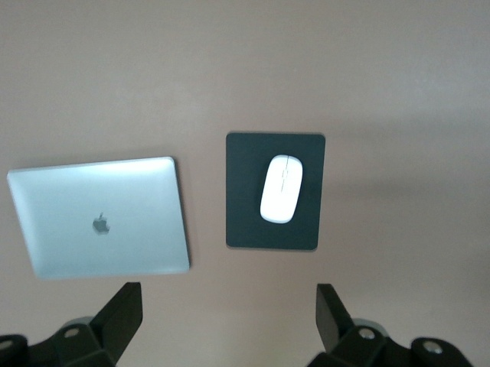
Question: Break down the path from the hand to the mouse into its three gripper-frame parts. In inches, please. Count right and up and forward as positive.
Answer: (2.8, 2.3, 12.7)

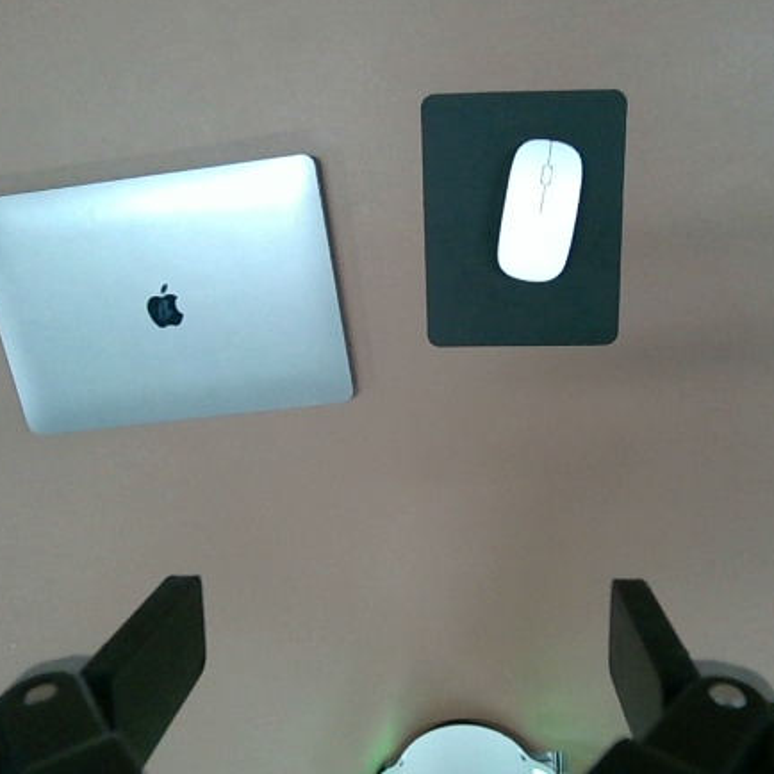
Question: Break down the path from the hand to the mouse into its three gripper-frame parts. In inches, please. Count right and up and forward as positive.
Answer: (3.3, 6.5, 15.6)

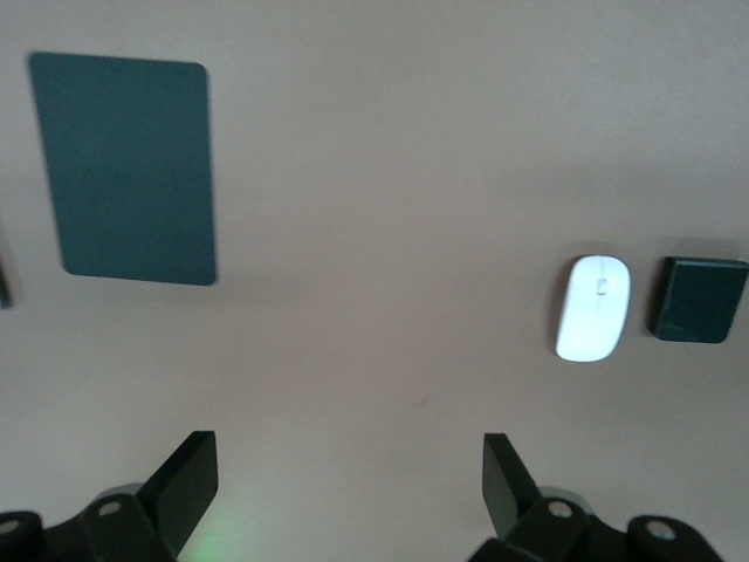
Question: Break down the path from the hand to the mouse into its three gripper-frame parts. In inches, please. Count right and up and forward as positive.
Answer: (8.6, 1.1, 10.7)

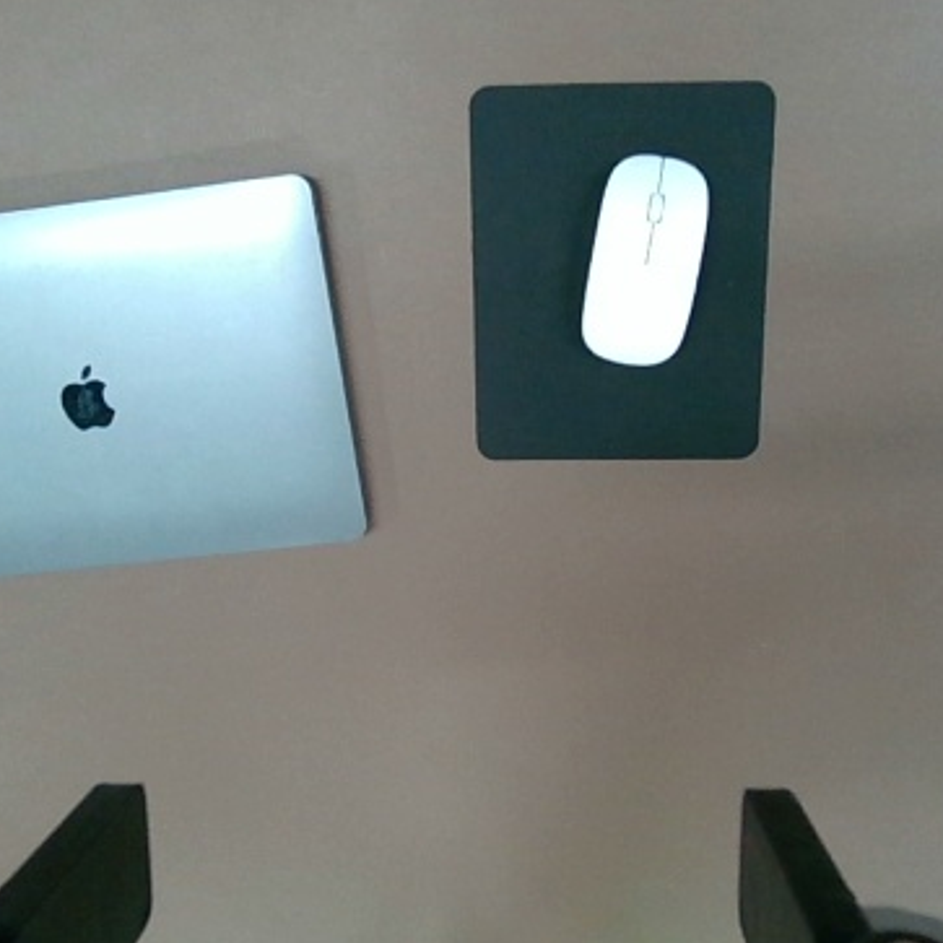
Question: Break down the path from the hand to the mouse into its three gripper-frame parts. In inches, please. Positive means right and up and forward.
Answer: (3.4, 6.1, 15.1)

